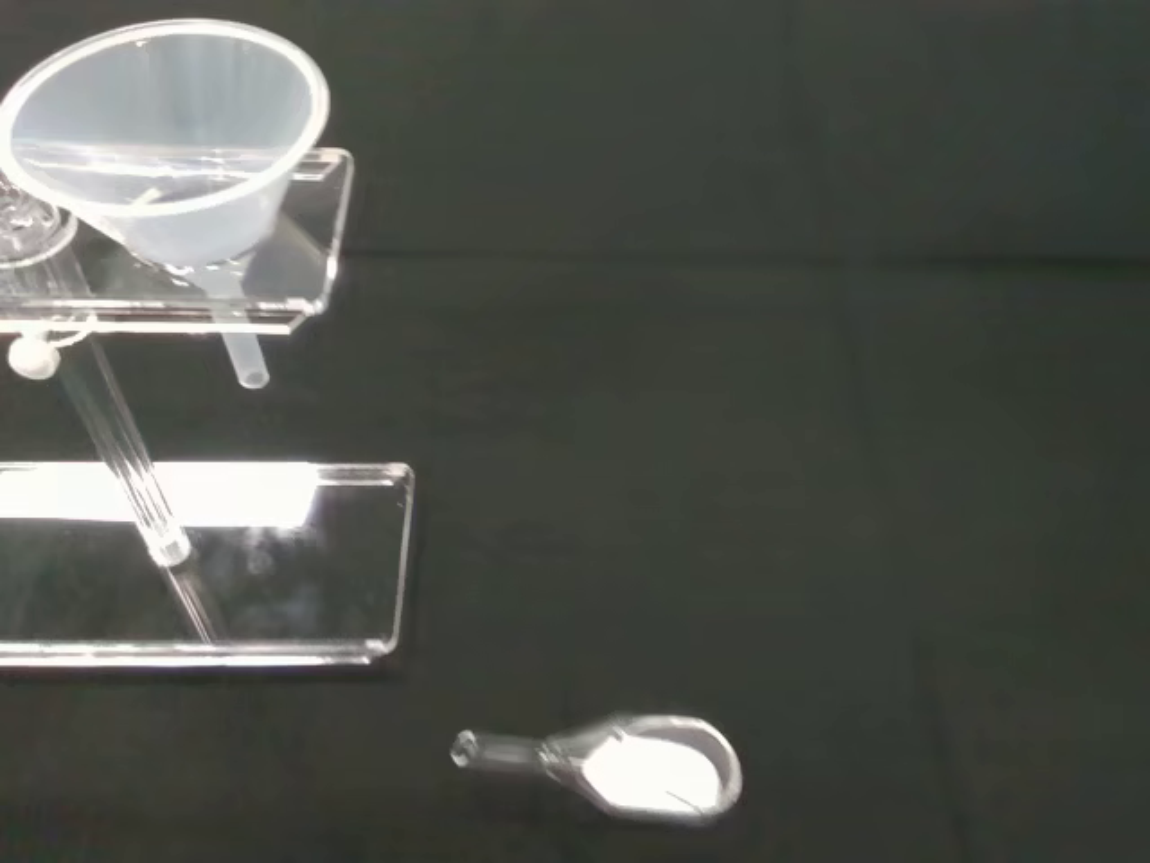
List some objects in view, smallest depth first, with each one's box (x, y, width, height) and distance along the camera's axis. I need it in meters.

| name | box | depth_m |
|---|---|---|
| white plastic funnel | [0, 20, 329, 246] | 0.334 |
| clear glass tube | [59, 336, 133, 230] | 0.383 |
| clear plastic scoop | [451, 716, 291, 107] | 0.414 |
| clear glass tube | [451, 732, 111, 45] | 0.424 |
| clear acrylic stand | [0, 149, 413, 520] | 0.478 |

